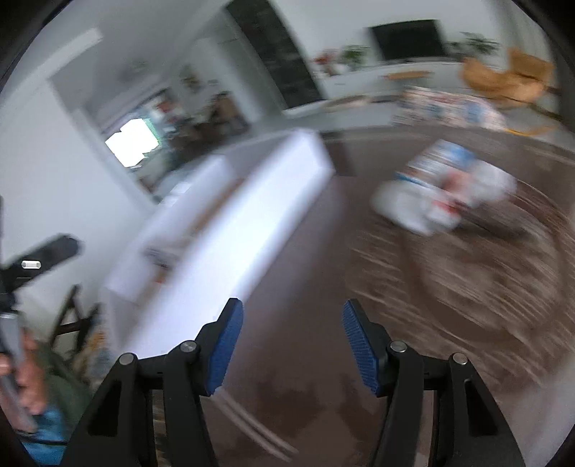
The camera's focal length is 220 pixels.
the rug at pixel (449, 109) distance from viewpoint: 0.48 m
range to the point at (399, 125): 0.43 m
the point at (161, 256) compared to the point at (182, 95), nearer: The point at (161, 256)
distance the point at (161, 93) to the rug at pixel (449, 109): 5.70 m
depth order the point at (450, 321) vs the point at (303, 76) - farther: The point at (303, 76)
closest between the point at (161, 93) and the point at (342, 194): The point at (342, 194)
